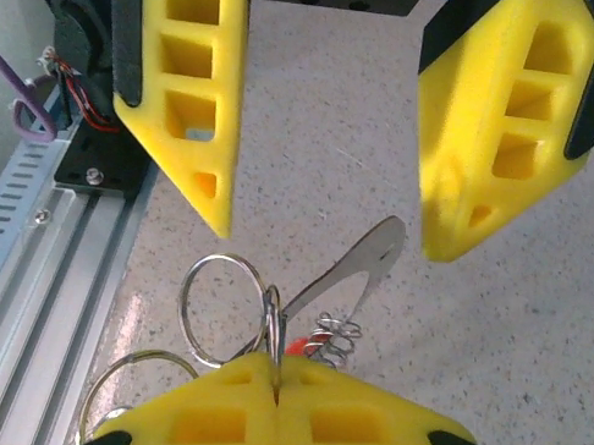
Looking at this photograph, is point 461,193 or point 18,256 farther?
point 18,256

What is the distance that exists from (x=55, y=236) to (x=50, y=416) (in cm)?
13.2

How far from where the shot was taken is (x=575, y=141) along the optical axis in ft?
0.338

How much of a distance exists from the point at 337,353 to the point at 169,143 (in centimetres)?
24.6

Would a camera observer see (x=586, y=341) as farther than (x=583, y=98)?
Yes

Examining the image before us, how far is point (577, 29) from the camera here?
0.315 feet

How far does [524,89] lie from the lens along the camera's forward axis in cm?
10.1

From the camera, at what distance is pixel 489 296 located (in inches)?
13.97

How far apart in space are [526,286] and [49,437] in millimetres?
336

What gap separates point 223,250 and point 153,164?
0.106 m

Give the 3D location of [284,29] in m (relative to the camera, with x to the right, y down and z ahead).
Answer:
(-0.014, -0.212, 0.517)

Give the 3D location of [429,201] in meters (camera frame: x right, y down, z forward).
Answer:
(0.034, -0.006, 0.125)

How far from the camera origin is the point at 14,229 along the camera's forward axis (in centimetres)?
35.8

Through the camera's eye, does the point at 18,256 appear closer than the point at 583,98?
No

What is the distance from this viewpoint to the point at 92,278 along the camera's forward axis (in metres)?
0.341

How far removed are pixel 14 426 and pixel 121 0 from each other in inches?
11.48

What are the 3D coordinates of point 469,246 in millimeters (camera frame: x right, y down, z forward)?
(39, 5, 112)

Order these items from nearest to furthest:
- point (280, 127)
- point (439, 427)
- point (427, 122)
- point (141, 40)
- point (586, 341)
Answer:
point (439, 427) → point (141, 40) → point (427, 122) → point (586, 341) → point (280, 127)

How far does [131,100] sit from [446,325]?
0.975 feet

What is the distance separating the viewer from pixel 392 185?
0.406 m

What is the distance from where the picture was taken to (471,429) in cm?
30.3

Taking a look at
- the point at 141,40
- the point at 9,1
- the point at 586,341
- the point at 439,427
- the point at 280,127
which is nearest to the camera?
the point at 439,427

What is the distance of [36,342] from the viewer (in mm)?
313
